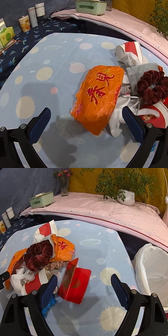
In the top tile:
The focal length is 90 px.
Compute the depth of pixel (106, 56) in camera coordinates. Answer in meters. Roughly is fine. Approx. 0.26 meters.
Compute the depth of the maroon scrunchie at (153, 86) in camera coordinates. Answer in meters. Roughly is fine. Approx. 0.14 meters.
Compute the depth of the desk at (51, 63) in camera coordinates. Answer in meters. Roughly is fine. Approx. 0.25 meters.
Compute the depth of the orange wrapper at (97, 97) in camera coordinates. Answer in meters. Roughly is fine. Approx. 0.14 meters.
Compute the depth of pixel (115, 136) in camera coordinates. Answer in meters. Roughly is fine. Approx. 0.14 meters.
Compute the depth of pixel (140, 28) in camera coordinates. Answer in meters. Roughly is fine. Approx. 0.40 meters.
